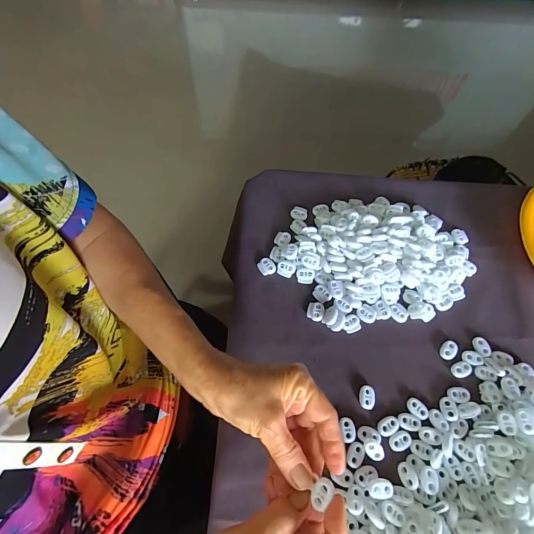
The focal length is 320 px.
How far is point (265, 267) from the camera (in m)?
0.392
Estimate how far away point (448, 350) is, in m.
0.353
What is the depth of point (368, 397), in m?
0.330
